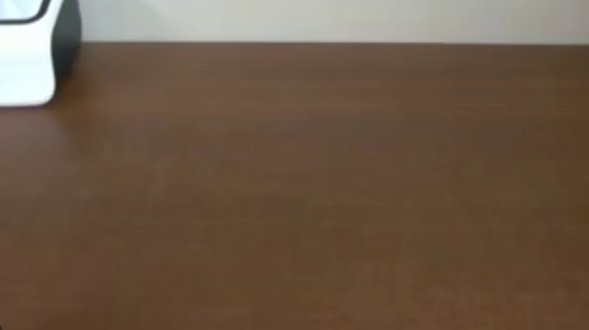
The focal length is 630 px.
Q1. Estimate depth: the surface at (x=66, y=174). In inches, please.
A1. Roughly 17.3 inches.

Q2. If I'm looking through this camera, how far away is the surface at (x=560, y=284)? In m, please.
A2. Roughly 0.343 metres.

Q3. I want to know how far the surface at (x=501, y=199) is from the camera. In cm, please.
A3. Around 40.7 centimetres.

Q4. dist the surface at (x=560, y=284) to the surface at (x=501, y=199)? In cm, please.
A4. ~7.8 centimetres

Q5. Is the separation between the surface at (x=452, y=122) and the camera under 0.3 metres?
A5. No

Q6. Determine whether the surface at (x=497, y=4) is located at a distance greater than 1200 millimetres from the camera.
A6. No

